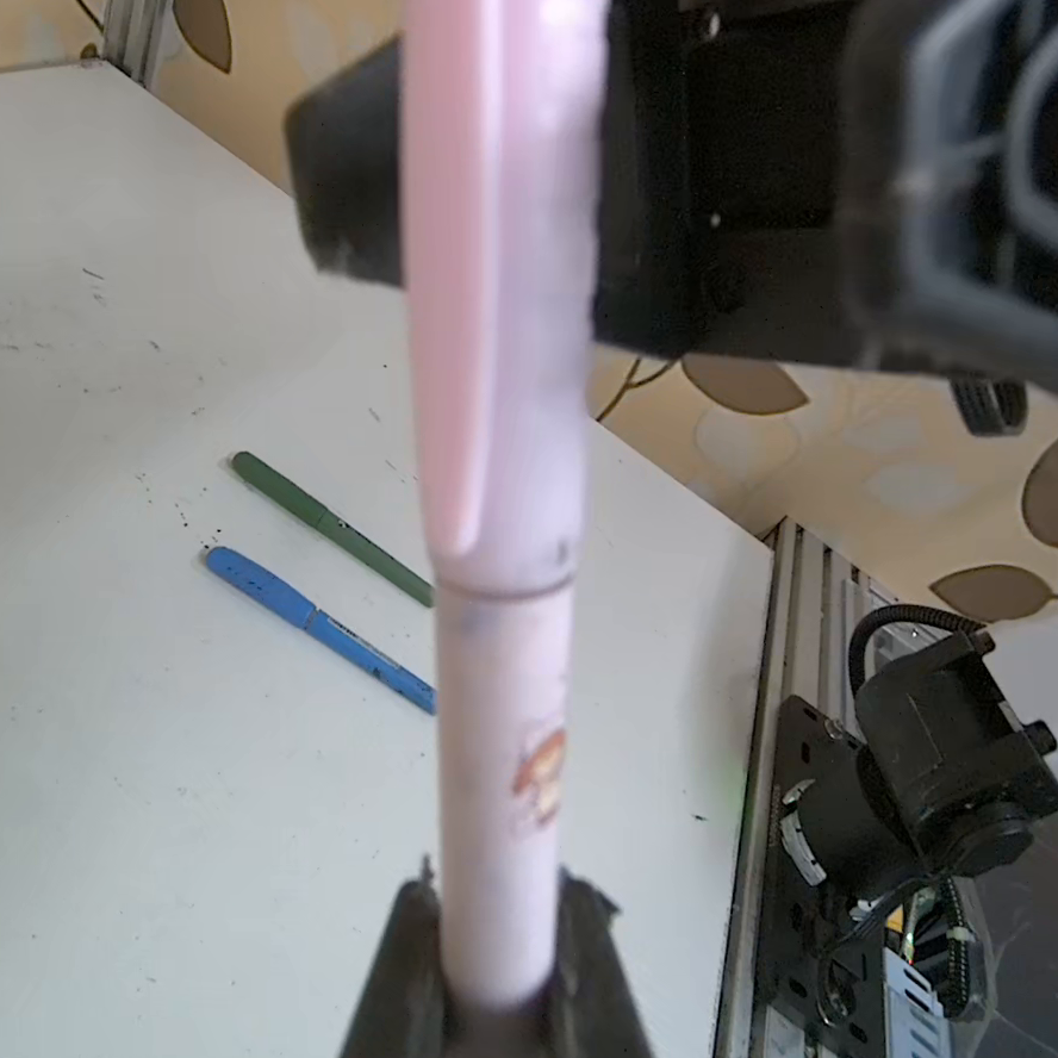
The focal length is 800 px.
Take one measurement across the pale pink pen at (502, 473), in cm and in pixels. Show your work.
Physical size ≈ 1.2 cm
Edges: (419, 471), (585, 475)
Size in pixels = sqrt((585 - 419)^2 + (475 - 471)^2) = 166 px
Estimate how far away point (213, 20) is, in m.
0.717
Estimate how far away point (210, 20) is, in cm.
71.8
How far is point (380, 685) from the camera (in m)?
0.405
